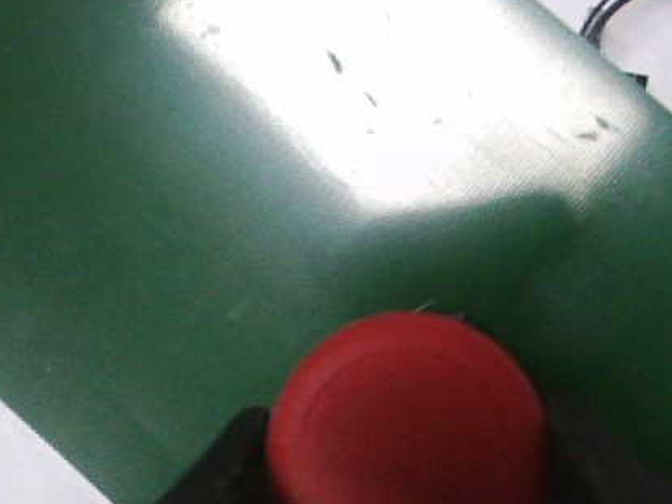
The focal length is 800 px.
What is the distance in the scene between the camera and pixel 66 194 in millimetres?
192

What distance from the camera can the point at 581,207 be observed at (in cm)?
17.4

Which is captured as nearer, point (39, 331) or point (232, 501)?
point (232, 501)

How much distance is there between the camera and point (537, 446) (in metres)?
0.099

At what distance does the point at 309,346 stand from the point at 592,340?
63mm

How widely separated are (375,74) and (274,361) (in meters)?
0.069

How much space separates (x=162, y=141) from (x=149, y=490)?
8.0 centimetres

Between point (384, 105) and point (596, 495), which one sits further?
point (384, 105)

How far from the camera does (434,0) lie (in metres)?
0.178

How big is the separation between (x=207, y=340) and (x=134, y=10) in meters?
0.077

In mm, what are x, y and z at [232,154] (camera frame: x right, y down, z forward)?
(-24, -22, 186)

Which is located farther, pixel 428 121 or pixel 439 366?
pixel 428 121

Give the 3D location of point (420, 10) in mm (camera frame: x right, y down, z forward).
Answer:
(19, -54, 179)

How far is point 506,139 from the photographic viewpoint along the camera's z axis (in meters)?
0.176

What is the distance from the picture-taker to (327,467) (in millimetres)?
98

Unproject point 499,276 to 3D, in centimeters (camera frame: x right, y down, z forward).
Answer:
(3.6, 0.5, 17.7)

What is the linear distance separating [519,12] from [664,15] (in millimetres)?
89

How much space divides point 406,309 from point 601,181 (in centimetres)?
5.1

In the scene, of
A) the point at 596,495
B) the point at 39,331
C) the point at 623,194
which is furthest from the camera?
the point at 39,331

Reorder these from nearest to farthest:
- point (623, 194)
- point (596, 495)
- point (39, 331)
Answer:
1. point (596, 495)
2. point (623, 194)
3. point (39, 331)

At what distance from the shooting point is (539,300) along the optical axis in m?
0.175

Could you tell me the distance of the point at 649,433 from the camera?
0.565 feet

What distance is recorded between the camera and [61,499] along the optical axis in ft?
0.887
